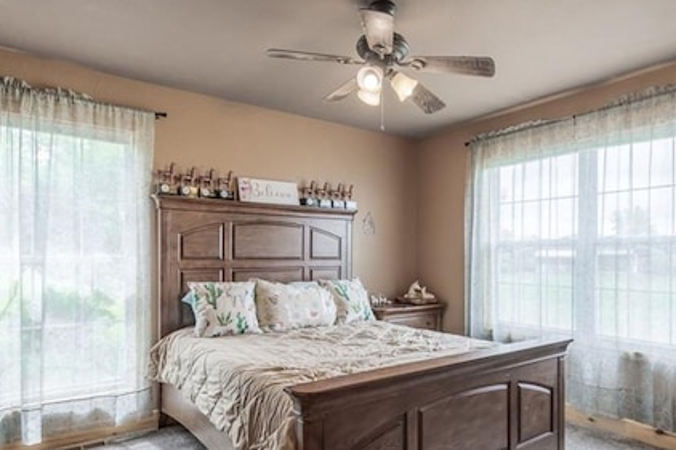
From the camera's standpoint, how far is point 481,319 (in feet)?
13.7

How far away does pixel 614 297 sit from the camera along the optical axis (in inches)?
125

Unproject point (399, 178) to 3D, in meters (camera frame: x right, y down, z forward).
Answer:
(0.68, -0.49, 5.05)

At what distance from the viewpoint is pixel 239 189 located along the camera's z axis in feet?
13.3

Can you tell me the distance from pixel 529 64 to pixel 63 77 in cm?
314

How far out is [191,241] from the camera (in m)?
3.79

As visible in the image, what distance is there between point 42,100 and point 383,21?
2412 mm

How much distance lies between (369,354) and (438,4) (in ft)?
6.15

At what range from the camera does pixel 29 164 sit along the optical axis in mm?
3287

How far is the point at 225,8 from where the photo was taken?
102 inches

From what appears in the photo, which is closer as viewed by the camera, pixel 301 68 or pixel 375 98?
pixel 375 98

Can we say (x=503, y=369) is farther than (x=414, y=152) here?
No

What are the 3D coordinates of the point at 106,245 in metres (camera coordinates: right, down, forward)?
(-1.59, 0.16, 3.49)

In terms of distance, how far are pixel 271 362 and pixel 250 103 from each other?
246 cm

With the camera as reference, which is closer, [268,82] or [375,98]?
[375,98]

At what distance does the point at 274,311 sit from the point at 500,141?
2.41m

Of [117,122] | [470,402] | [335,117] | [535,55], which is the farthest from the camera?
[335,117]

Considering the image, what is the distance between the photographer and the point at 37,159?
3.31 m

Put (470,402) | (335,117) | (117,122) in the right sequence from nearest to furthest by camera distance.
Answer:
1. (470,402)
2. (117,122)
3. (335,117)

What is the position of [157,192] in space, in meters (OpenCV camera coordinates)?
(-1.31, -0.22, 3.68)

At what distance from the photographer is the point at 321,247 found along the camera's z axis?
441 cm

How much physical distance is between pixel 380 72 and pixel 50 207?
235cm

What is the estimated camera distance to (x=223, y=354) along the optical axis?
2.72 meters
